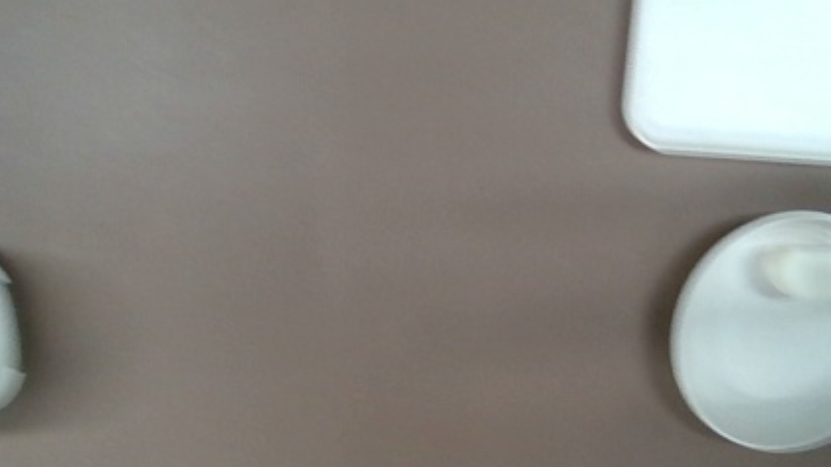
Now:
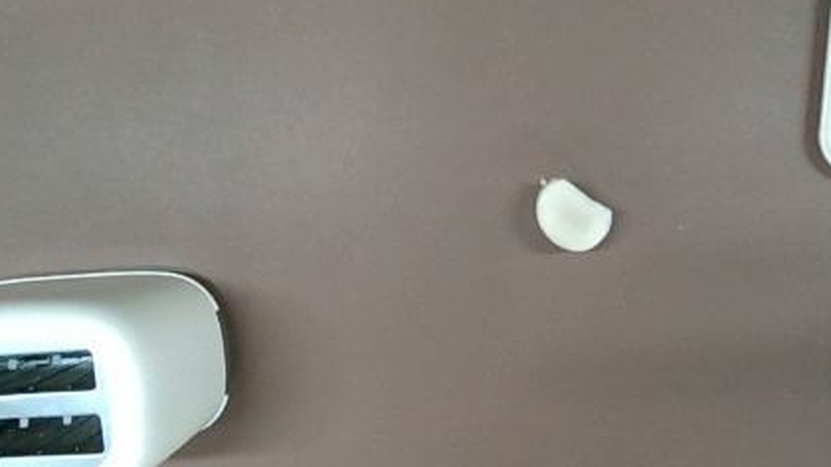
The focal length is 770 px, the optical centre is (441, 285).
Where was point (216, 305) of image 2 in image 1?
[0, 274]
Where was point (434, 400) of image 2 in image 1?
[241, 371]
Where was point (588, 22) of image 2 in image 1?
out of view
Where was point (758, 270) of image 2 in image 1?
[566, 239]
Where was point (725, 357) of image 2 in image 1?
[533, 325]
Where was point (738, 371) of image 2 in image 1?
[546, 338]
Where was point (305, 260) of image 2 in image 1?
[98, 225]
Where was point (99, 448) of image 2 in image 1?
out of view
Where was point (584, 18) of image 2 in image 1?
out of view
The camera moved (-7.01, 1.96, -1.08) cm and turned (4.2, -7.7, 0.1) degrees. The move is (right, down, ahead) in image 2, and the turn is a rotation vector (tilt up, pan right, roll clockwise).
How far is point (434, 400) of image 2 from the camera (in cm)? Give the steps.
In image 1: (241, 371)
Lens distortion: small
Without the rotation = (241, 371) rotated by (-4.2, 7.7, -0.1) degrees = (347, 426)
Parallax in x = 347 - 434 = -87 px
Pixels from centre = 347 - 441 = -94 px
Depth = (focal length * move right - pixels from centre * move ahead) / parallax = (770 * (-7.01) - (-94) * (-1.08)) / (-87) = (-5397.7 - 101.52) / (-87) = -5499.22 / (-87) = 63.2 cm
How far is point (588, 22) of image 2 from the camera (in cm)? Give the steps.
In image 1: out of view, so can't triangulate
Depth ~ 58.6 cm
